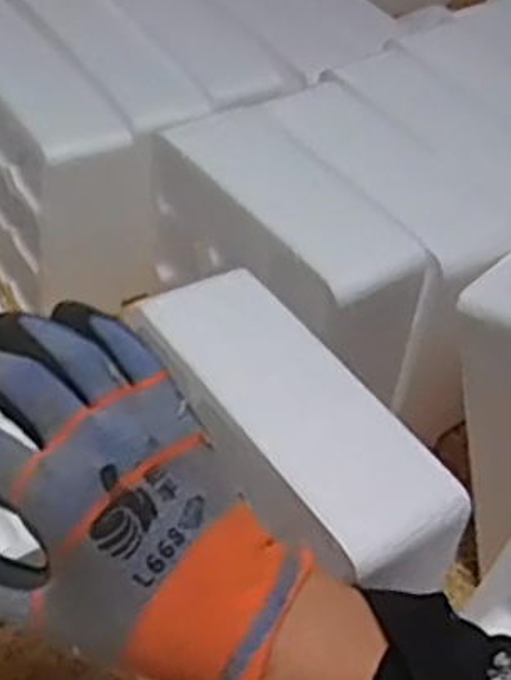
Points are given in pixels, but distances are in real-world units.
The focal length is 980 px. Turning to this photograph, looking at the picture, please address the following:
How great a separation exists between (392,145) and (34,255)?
28.8 cm

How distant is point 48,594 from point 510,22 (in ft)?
1.906

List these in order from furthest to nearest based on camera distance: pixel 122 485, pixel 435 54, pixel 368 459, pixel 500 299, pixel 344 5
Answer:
pixel 344 5, pixel 435 54, pixel 500 299, pixel 368 459, pixel 122 485

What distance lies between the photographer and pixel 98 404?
1.263ft

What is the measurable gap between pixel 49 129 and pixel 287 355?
0.984 ft

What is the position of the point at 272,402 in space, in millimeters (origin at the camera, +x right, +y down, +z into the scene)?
(8, 28, 454)

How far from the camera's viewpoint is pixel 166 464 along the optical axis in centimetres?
37.8

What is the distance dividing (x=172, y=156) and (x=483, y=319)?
8.24 inches

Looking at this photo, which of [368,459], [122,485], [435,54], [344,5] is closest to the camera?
[122,485]

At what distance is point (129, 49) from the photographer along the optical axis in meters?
0.770

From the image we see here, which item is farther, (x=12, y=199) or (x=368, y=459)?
(x=12, y=199)

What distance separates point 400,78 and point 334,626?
429 millimetres

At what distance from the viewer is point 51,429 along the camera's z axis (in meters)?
0.380

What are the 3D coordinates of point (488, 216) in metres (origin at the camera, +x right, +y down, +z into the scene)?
(0.141, -0.075, 0.590)

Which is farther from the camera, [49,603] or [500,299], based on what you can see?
[500,299]

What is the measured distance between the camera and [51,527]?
36.2 cm

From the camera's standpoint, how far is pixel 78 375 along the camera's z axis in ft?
1.272

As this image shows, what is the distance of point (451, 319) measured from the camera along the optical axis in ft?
1.869

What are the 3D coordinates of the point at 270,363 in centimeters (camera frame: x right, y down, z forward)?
(0.7, 1.1, 47.0)

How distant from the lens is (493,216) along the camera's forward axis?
1.937 feet

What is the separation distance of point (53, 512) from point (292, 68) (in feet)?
1.663

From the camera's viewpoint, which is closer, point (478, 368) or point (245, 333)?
point (245, 333)

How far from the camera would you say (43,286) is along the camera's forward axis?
74.5 cm
